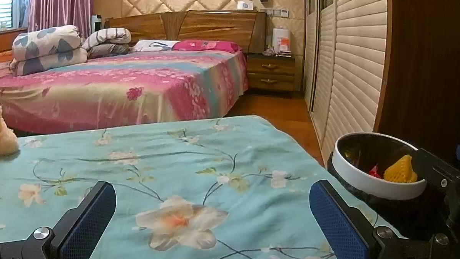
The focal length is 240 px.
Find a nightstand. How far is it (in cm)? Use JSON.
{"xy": [267, 72], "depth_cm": 235.3}
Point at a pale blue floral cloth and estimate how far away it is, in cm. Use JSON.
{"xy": [212, 253], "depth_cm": 22.9}
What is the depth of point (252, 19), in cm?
240.0
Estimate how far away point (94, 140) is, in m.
0.483
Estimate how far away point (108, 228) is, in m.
0.254
